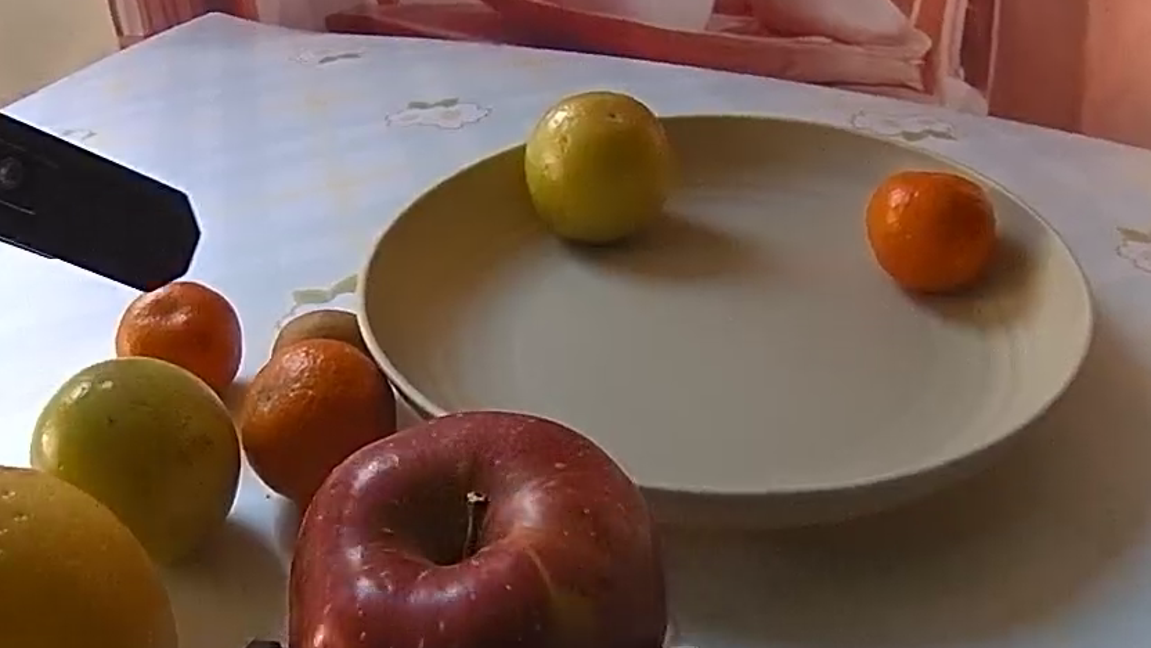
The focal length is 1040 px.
Input: With respect to the picture, does the beige plate at x=732, y=363 head down or up to reach the lemon?
Output: down
Input: In the displayed image, does the big red apple lie down or up relative to the beige plate at x=732, y=363?
Output: down
Input: one word, left or right: which side of the lemon is the beige plate at x=732, y=363 on in the picture?
Output: right
Input: is the big red apple farther from the camera than the yellow-green fruit at x=596, y=165 or closer? one word please
Output: closer
Input: Horizontally, relative to the small orange at x=928, y=231, is the lemon left or right in the picture?
Output: left
